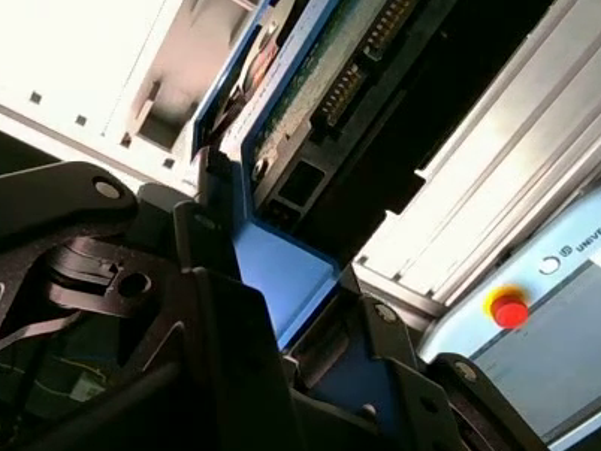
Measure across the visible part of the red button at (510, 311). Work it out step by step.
Actual size ≈ 3.0 cm
Opposite edges: (491, 311), (528, 311)
Size in pixels = 528 - 491 = 37 px
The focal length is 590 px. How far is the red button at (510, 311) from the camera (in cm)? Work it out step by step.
Depth = focal length · actual size / size in pixels = 590 · 3.0 / 37 = 47.8 cm
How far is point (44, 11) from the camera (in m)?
0.442
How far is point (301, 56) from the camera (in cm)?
15.2
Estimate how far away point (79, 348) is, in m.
1.662
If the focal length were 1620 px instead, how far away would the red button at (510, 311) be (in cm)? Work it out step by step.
Depth = focal length · actual size / size in pixels = 1620 · 3.0 / 37 = 131.4 cm
